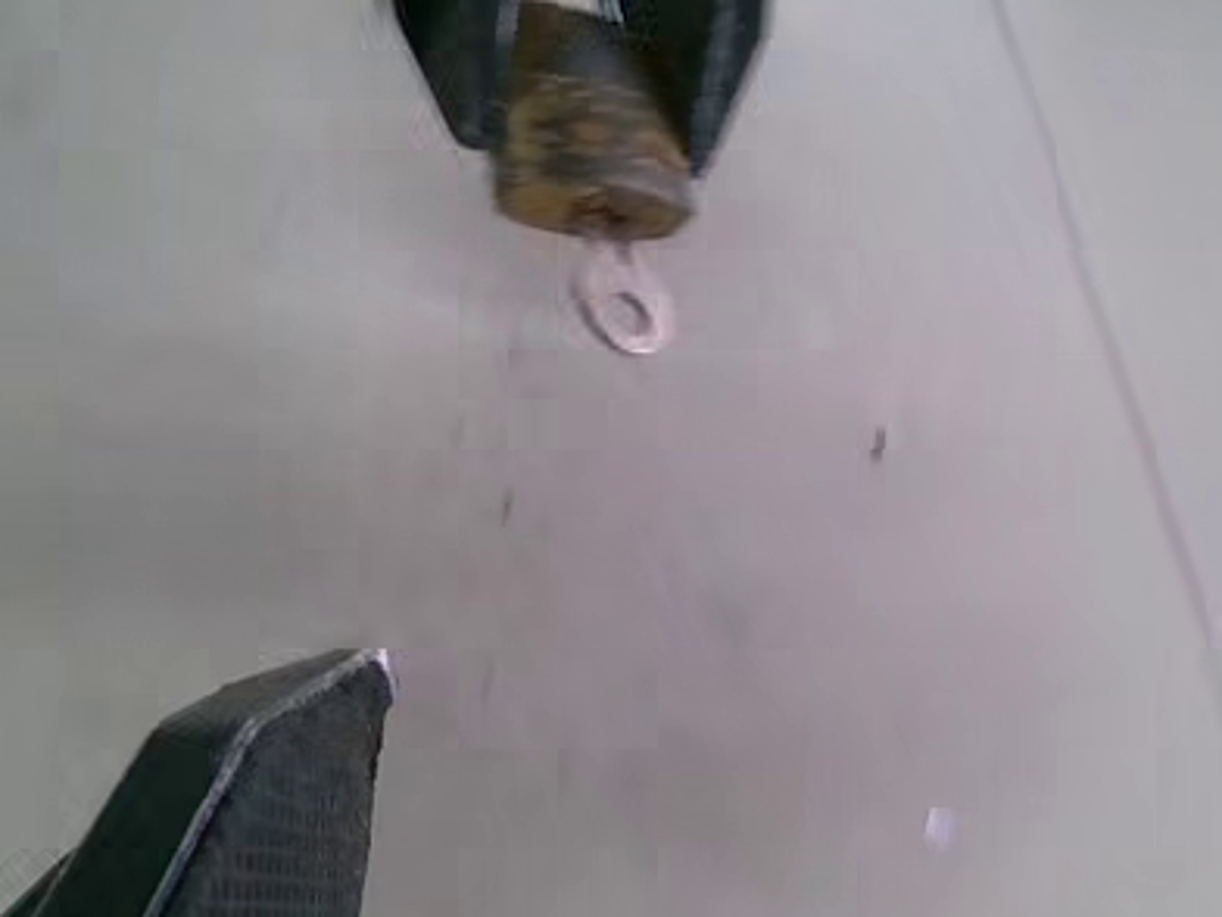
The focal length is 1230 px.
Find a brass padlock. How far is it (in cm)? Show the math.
Location: (590, 160)
Endpoints: (587, 234), (615, 27)
Size in pixels = √((615 - 587)² + (234 - 27)²) = 209 px
Actual size ≈ 2.3 cm
Distance from the camera = focal length × actual size / size in pixels = 1230 × 2.3 / 209 = 13.5 cm
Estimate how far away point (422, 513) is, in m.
0.180
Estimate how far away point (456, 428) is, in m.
0.189
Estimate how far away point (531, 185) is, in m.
0.129
